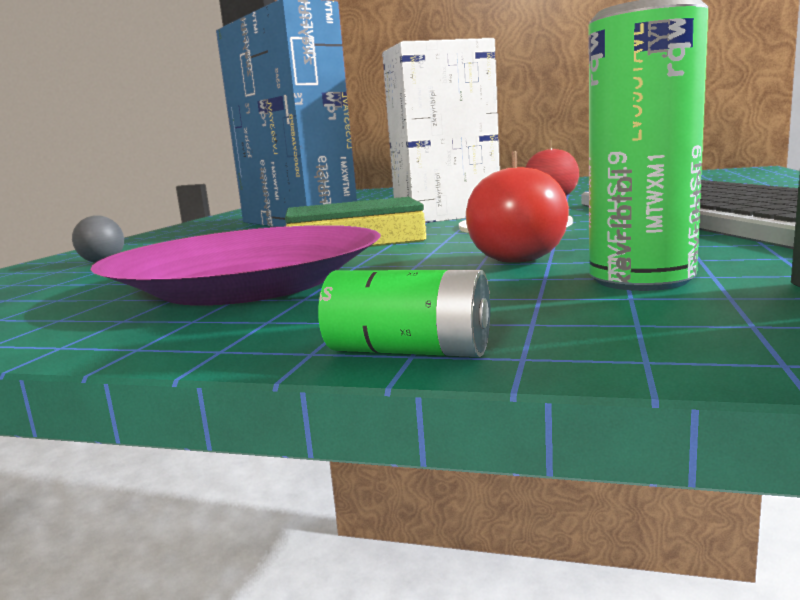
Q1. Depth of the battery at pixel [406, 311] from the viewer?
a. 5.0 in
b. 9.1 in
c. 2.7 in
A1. b. 9.1 in

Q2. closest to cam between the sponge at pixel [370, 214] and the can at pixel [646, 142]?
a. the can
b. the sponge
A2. a. the can

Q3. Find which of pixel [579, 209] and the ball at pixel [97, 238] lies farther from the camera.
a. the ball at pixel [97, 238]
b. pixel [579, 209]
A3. b. pixel [579, 209]

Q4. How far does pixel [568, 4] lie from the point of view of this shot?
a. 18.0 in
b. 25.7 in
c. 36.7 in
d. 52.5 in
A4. c. 36.7 in

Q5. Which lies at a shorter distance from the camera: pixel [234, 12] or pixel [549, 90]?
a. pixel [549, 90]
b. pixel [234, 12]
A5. a. pixel [549, 90]

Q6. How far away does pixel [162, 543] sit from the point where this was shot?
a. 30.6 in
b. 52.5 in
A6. b. 52.5 in

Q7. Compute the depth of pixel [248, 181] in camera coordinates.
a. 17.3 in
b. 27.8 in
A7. b. 27.8 in

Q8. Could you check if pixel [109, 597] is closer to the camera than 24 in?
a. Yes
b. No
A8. b. No

